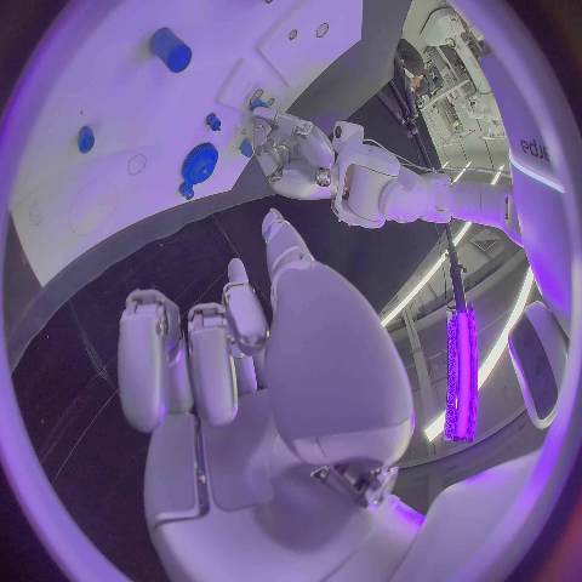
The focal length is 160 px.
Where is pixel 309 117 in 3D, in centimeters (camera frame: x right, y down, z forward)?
(6.1, -35.9, 33.1)

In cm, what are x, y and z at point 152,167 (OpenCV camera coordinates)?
(-16.2, -11.9, 13.7)

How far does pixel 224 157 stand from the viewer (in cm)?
24.8

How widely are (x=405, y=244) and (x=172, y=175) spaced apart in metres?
1.380

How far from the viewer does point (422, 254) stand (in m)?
1.108

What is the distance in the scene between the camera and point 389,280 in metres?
1.117

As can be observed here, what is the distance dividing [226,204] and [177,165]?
0.265m

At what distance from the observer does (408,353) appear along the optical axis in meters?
2.237

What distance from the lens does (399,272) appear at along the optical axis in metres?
1.112

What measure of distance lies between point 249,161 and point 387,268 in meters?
1.123

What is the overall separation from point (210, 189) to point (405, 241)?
4.251 feet

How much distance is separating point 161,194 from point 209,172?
78mm

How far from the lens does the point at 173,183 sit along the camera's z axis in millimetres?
194

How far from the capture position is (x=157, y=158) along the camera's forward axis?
0.437 feet

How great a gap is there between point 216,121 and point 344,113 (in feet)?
1.790

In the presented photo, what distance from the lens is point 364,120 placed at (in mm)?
506

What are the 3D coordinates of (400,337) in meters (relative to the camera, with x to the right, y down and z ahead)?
(2.032, 0.665, 2.450)

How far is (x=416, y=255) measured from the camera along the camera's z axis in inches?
43.13
